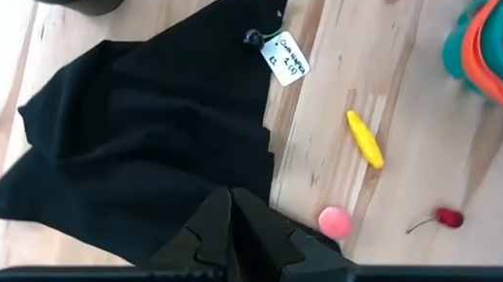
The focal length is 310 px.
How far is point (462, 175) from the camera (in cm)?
32.4
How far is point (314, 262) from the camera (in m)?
0.059
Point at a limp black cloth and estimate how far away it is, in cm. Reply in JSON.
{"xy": [147, 135], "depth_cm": 31.9}
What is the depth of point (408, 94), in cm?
32.5
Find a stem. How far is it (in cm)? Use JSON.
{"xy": [430, 219], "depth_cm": 32.9}
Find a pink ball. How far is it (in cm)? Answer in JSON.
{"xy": [334, 218], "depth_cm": 32.4}
